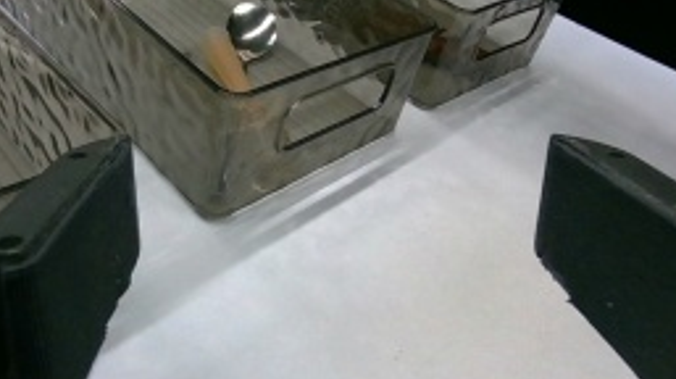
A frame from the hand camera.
The estimated width of the spoon @ (251, 25) is 30 mm.
The spoon @ (251, 25) has a depth from the camera of 379 mm.
